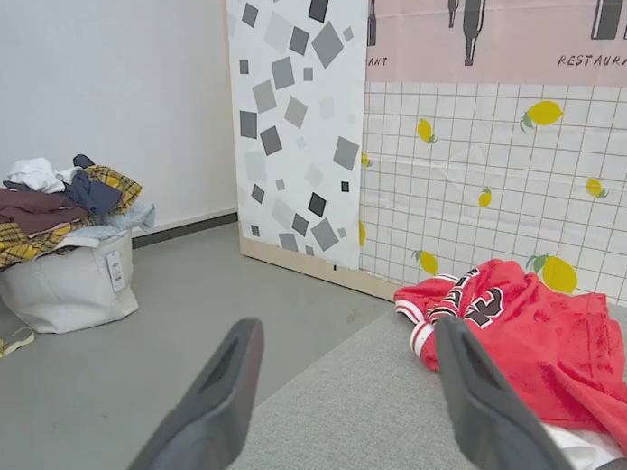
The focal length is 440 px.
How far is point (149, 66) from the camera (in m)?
1.624
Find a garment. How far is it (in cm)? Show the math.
Location: (38, 210)
Edges: (29, 235), (34, 191)
Span in pixels = sqrt((34 - 29)**2 + (235 - 191)**2) = 44 px
Actual span ~ 10.8 cm
Distance = focal length * actual span / span in pixels = 440 * 10.8 / 44 = 108.0 cm
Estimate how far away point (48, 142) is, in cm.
145.2
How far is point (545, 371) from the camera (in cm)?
30.2
